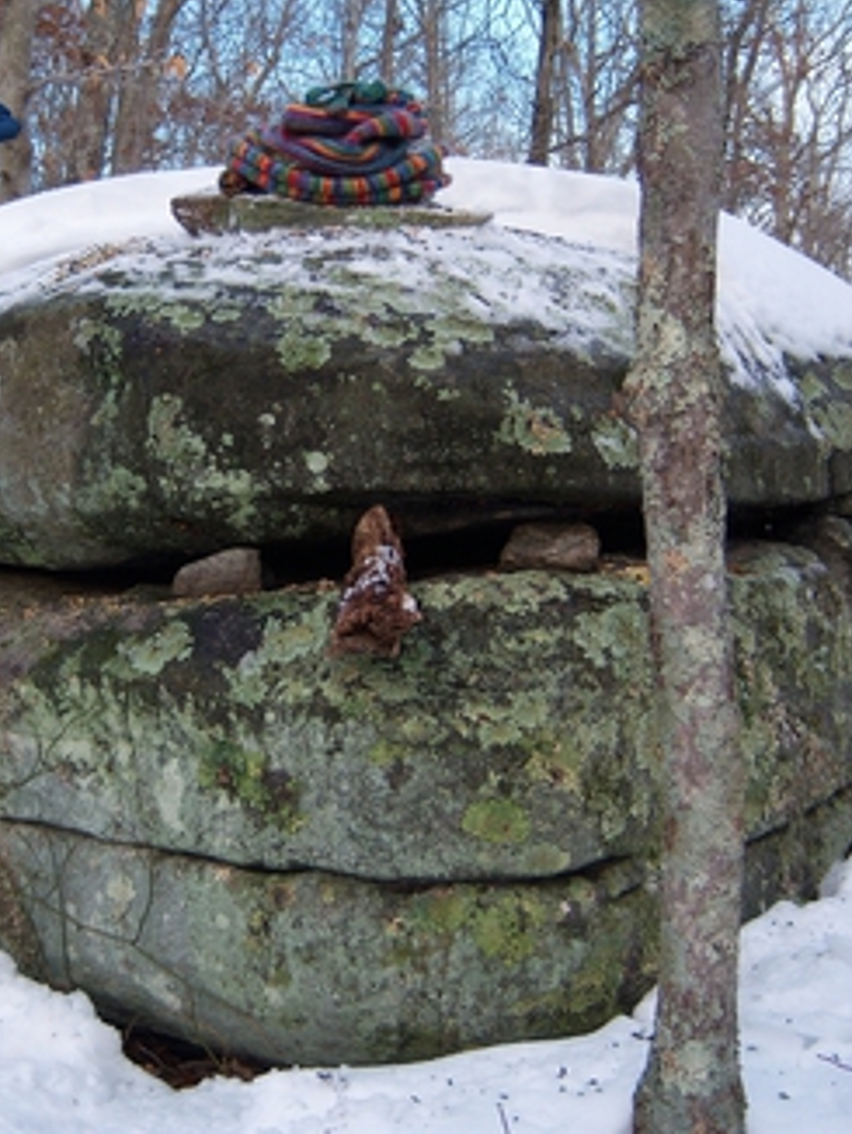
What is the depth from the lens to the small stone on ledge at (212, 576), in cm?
380.1
